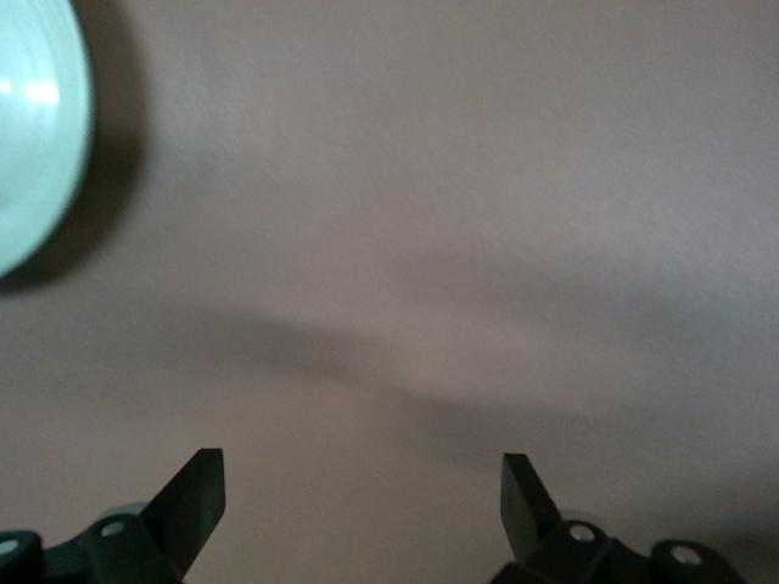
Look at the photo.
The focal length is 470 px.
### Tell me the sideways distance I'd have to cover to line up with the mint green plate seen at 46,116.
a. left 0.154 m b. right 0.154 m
a.

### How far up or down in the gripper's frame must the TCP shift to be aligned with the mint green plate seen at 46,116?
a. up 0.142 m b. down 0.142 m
a.

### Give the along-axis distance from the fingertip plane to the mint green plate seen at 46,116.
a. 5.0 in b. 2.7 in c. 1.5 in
b.

